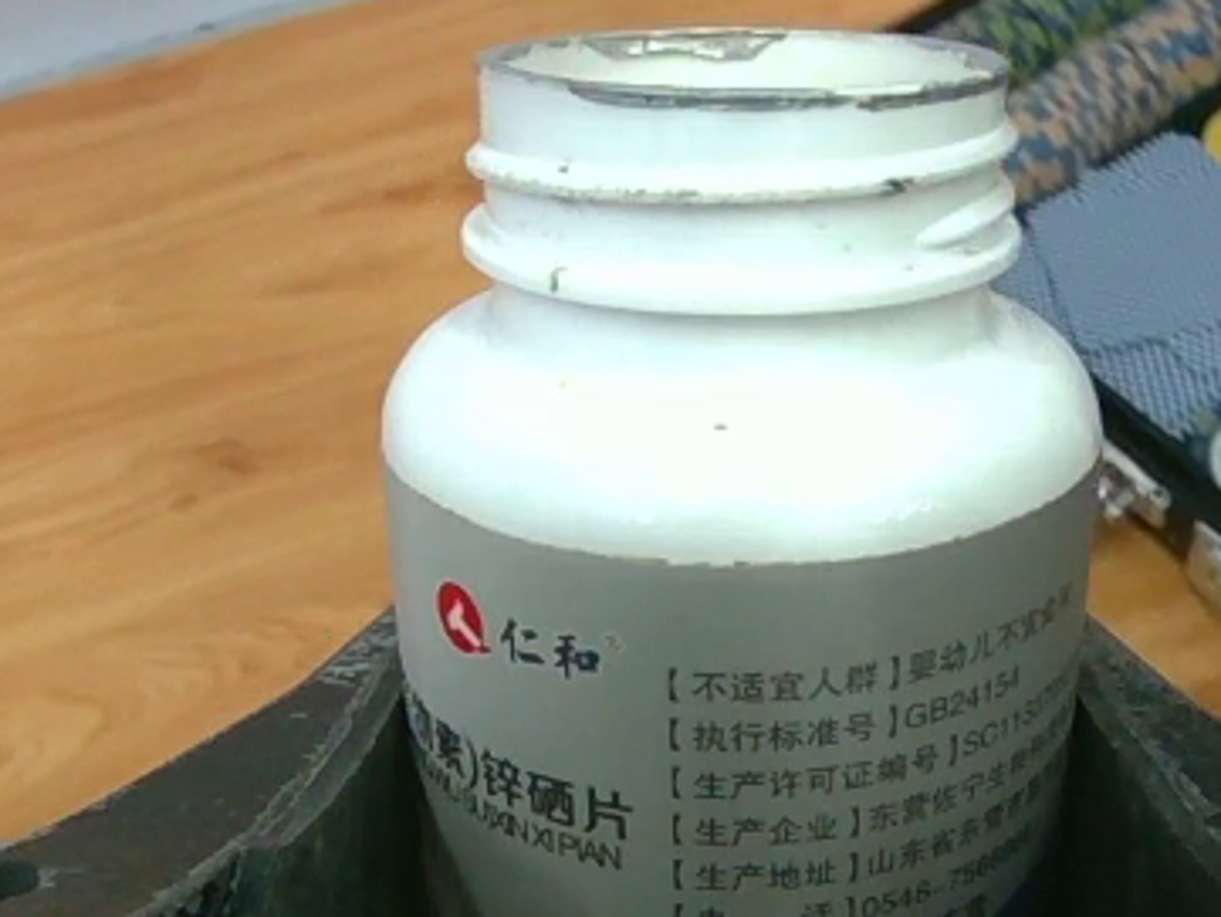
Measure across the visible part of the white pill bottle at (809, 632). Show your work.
Actual size: about 4.4 cm
Opposite edges: (400, 632), (1077, 632)
Size in the image = 1077 - 400 = 677 px
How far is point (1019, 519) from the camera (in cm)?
8.6
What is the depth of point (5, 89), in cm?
64.4
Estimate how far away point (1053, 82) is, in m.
0.499
